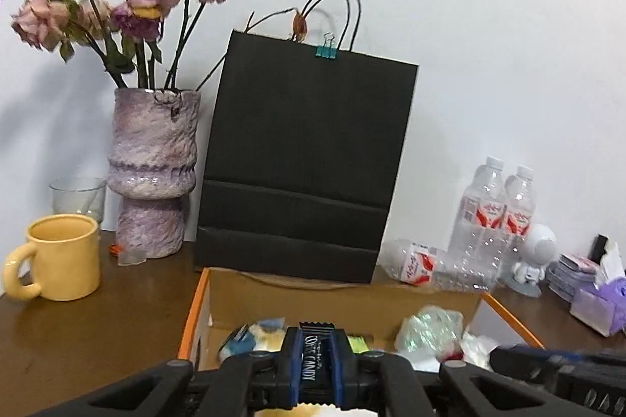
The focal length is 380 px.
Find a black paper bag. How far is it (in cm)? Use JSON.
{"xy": [307, 133], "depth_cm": 47.7}
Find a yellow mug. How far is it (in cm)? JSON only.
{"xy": [60, 249], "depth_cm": 34.9}
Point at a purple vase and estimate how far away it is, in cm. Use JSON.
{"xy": [152, 155], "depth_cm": 45.2}
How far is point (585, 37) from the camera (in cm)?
53.9
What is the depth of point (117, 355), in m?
0.32
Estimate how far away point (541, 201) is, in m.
0.66
